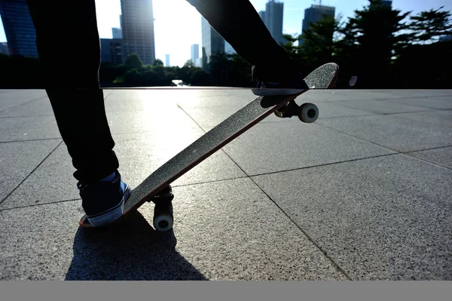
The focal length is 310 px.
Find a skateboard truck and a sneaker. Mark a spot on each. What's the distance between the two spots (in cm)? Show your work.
Skateboard truck: at (163, 209), depth ≈ 81.0 cm
Sneaker: at (281, 87), depth ≈ 88.4 cm
Gap across the image ≈ 46.3 cm
Depth gap = 88.4 − 81.0 = 7.4 cm
Total distance = √(gap across the image² + depth gap²) = √(46.3² + 7.4²) = 46.9 cm
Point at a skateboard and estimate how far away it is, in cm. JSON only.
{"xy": [217, 142], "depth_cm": 80.6}
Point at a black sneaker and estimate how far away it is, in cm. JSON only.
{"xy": [104, 200], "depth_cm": 75.8}
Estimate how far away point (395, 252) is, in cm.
73.1
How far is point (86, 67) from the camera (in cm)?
71.6
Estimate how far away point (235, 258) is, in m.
0.72
